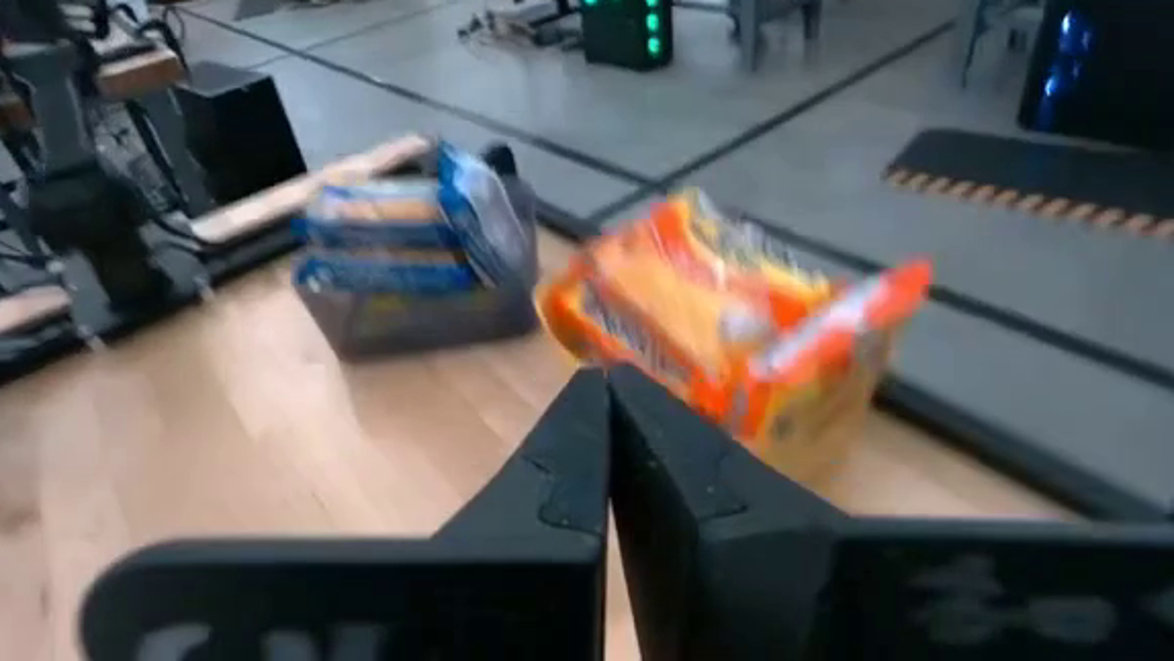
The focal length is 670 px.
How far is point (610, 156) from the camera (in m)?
2.54
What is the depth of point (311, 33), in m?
4.84
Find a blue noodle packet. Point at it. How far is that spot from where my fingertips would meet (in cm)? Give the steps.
Where the fingertips would meet: at (597, 406), depth ~ 10.9 cm
Blue noodle packet: at (487, 228), depth ~ 51.3 cm
Ahead = object depth - fingertip depth = 51.3 - 10.9 = 40.4 cm
Right of the fingertips ~ -4.6 cm
Down from the fingertips ~ -6.8 cm
Straight-line distance = sqrt(ahead**2 + right**2 + down**2) = sqrt(40.4**2 + (-4.6)**2 + (-6.8)**2) = 41.2 cm
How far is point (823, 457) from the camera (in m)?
0.39
